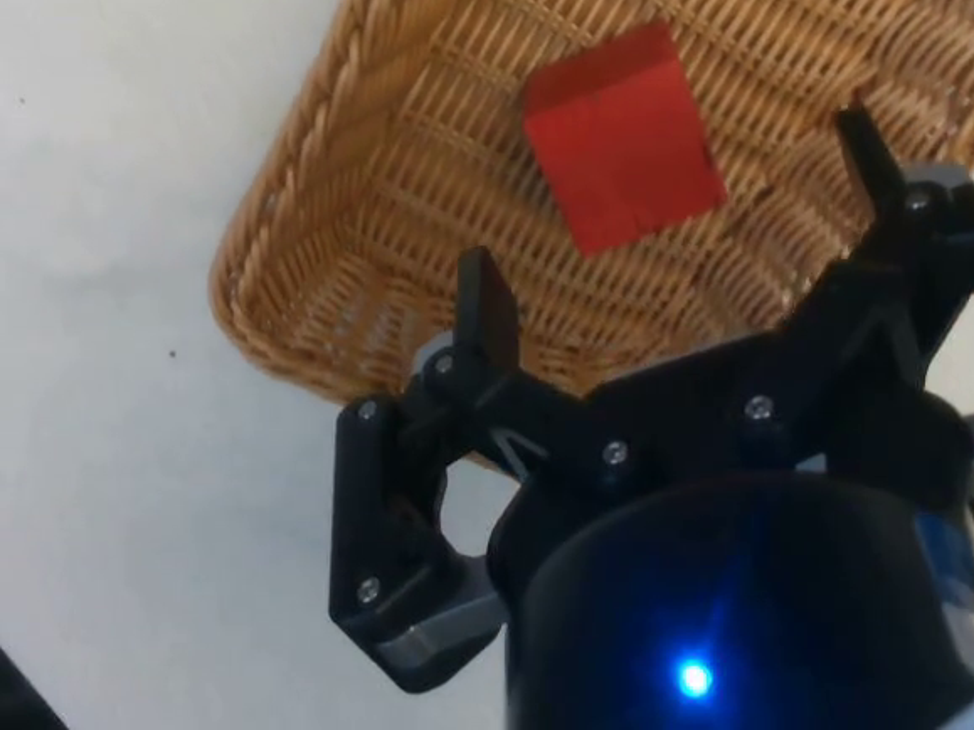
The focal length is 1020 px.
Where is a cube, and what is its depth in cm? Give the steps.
Position in the image: (621, 135)
Endpoints: (542, 171), (698, 108)
Span in the image = √((698 − 542)² + (171 − 108)²) = 168 px
Actual span ≈ 4.9 cm
Depth = focal length × actual span ÷ span in the image = 1020 × 4.9 ÷ 168 = 29.8 cm
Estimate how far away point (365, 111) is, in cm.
33.0
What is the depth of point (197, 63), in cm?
36.3
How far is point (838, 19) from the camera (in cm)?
34.0
